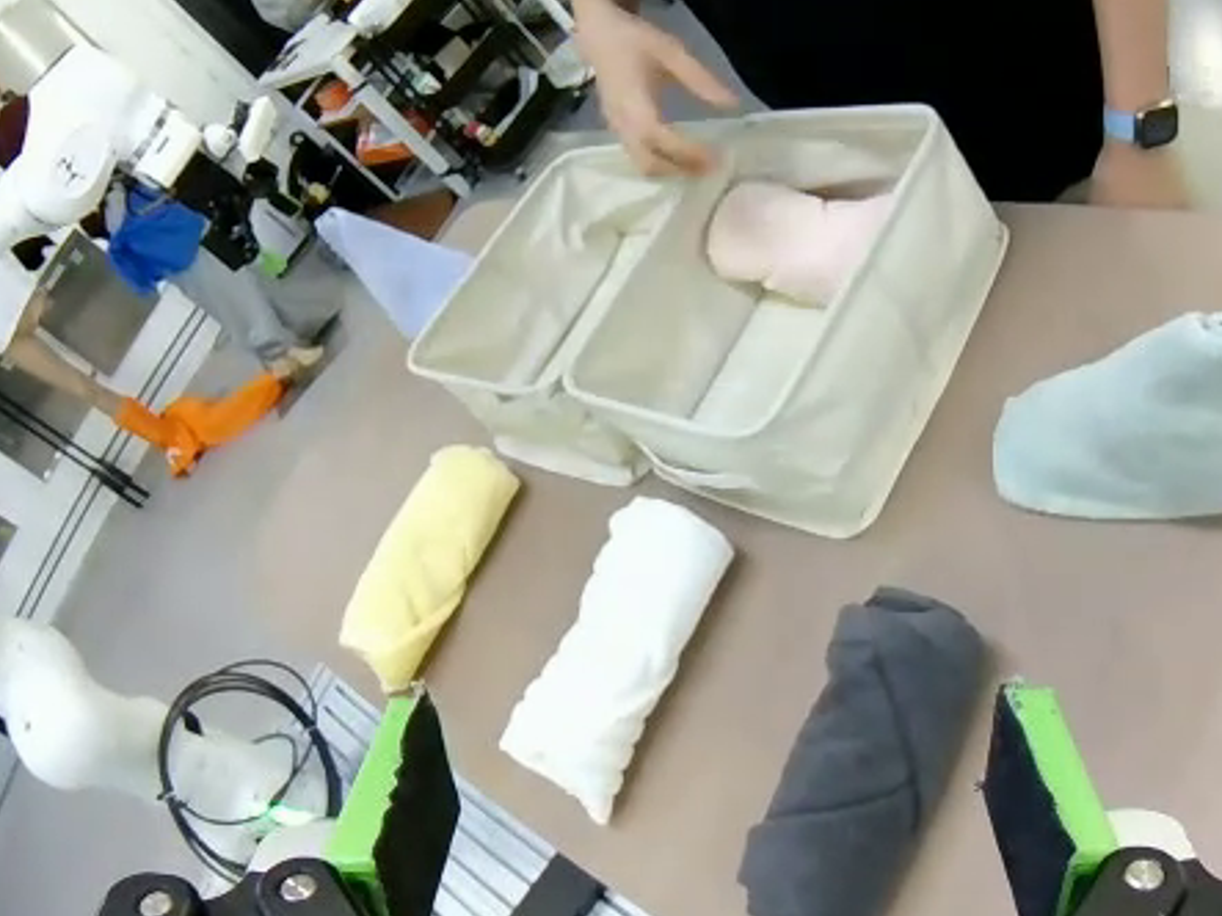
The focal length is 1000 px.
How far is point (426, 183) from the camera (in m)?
3.680
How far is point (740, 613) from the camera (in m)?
0.703
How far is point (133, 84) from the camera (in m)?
0.849
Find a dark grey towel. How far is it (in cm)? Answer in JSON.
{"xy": [873, 757], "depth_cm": 51.9}
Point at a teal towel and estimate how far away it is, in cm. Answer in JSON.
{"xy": [1159, 431], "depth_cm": 47.1}
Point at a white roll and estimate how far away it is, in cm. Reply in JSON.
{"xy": [663, 561], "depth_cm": 67.3}
